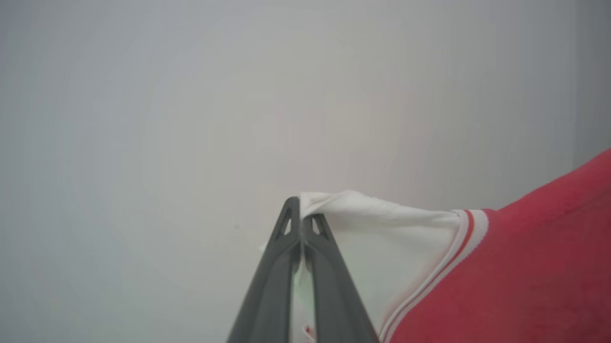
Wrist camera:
(1) Give me the depth of the point at 112,57. Use mm. No need to be exact. Leave out the unit.
Solution: 315
(2) Give me the depth of the point at 309,93. Use mm. No need to be exact. Leave out the unit.
Solution: 383
(3) Give me the depth of the point at 280,26. Use mm. No need to be exact. Leave out the unit.
Solution: 358
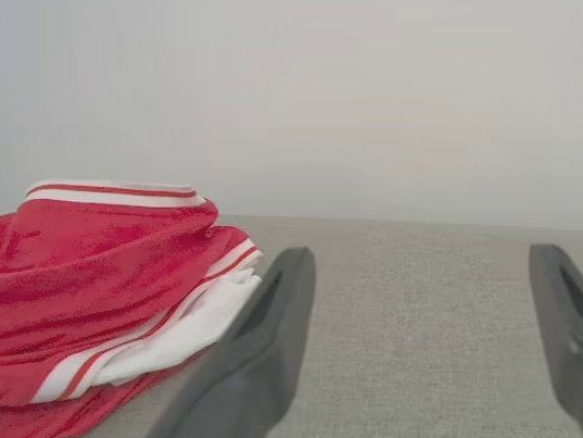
(4) Give me the depth of the garment at pixel 51,308. Use mm. No need to be exact. Leave out the unit.
Solution: 310
(5) Give me the depth of the point at 505,318. Use mm. No need to be exact. Leave out the unit.
Solution: 336
(6) Give me the depth of the point at 8,227. Use mm. No need to be exact. Leave out the unit.
Solution: 355
